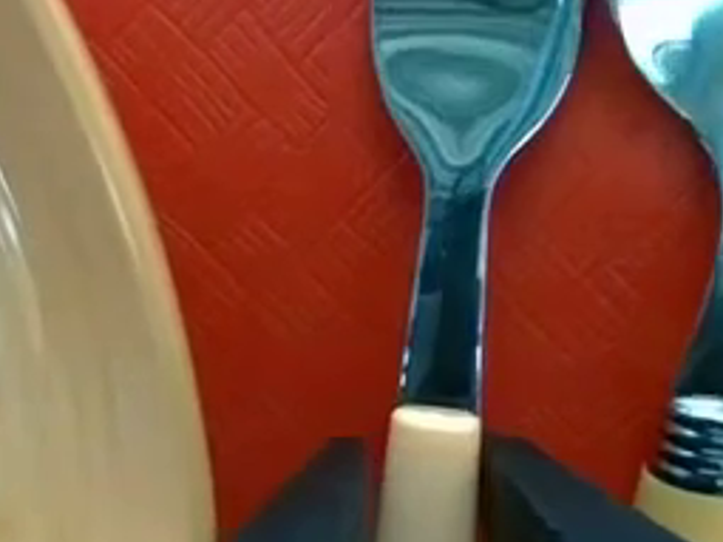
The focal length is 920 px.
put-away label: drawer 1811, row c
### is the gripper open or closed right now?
it's partly open, with a narrow gap between its fingers.

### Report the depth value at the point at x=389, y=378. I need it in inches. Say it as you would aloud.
four inches

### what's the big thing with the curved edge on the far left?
a shiny pale tan plate or dish

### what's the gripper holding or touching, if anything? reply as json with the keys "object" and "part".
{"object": "fork", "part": "cream handle between the fingers"}

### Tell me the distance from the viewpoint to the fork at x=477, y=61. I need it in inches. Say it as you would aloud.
four inches

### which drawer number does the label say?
the label says drawer 1811.

